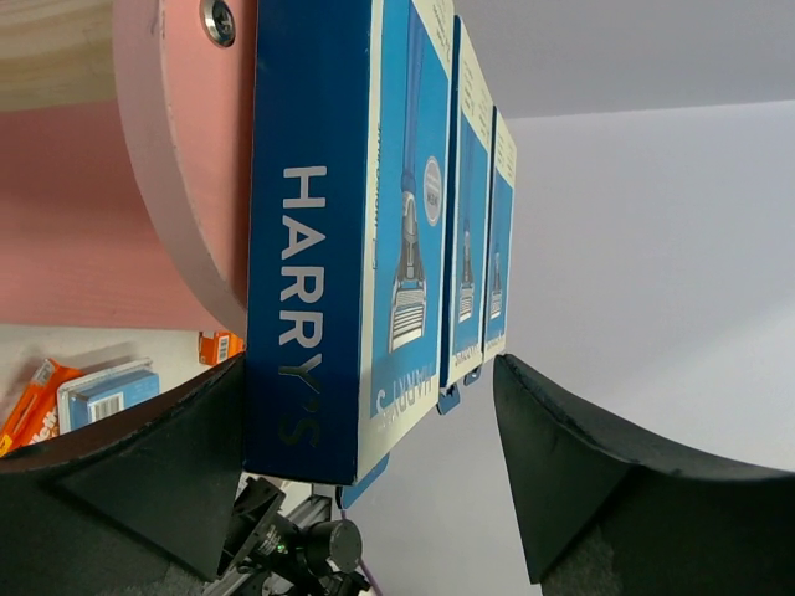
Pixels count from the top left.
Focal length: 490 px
* **the orange Gillette pack at (31, 422) depth:** 41.6 cm
* **the orange Gillette pack at (31, 422) offset left or right:** left: 31.0 cm
